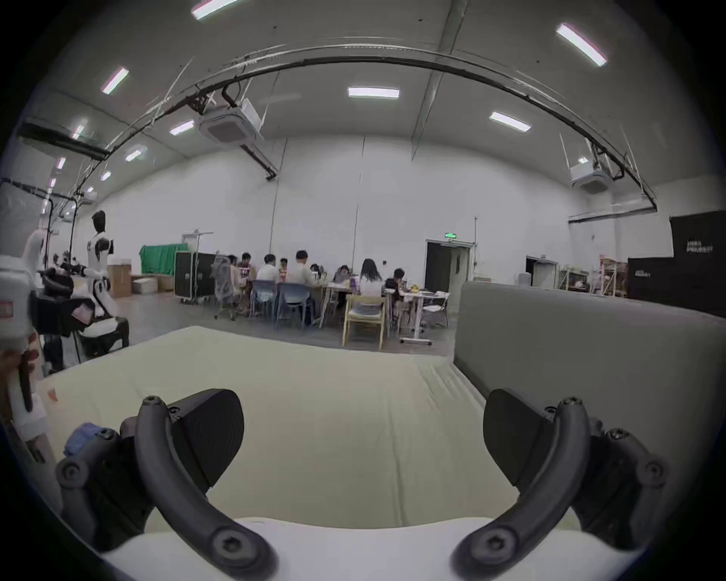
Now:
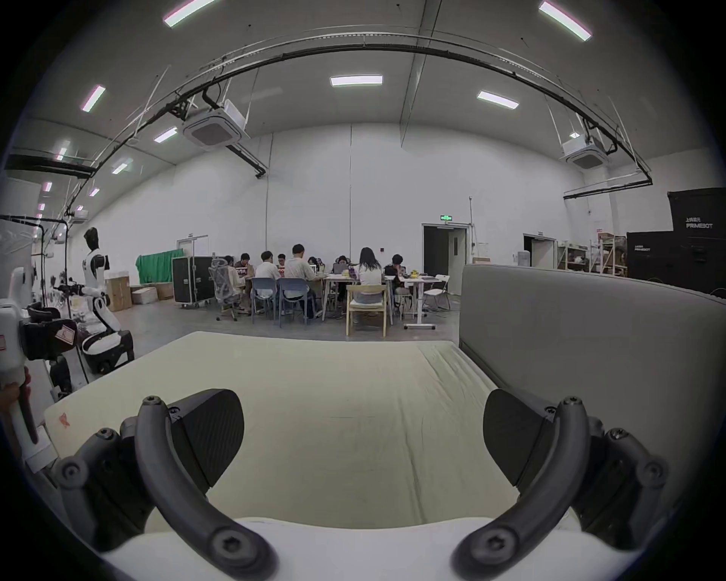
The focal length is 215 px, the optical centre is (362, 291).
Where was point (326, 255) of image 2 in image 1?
[329, 264]
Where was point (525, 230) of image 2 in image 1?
[528, 253]
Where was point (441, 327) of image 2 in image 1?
[437, 343]
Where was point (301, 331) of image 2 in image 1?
[298, 337]
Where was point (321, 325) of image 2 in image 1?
[318, 332]
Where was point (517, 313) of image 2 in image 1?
[512, 331]
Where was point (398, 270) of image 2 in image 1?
[398, 284]
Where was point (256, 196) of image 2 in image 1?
[265, 198]
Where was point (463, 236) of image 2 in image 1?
[465, 255]
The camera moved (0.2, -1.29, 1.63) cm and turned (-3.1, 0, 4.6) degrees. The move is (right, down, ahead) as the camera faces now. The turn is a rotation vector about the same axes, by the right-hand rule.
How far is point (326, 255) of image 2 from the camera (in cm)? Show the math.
In image 1: (329, 264)
Lens distortion: small
Without the rotation = (329, 264) rotated by (3.1, 0, -4.6) degrees = (326, 255)
Disparity in x = 326 − 326 = 0 px, too small to triangulate
Estimated depth ≈ 603.3 cm
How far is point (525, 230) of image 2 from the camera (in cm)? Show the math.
In image 1: (528, 253)
Lens distortion: too large to triangulate
Estimated depth ≈ 580.9 cm
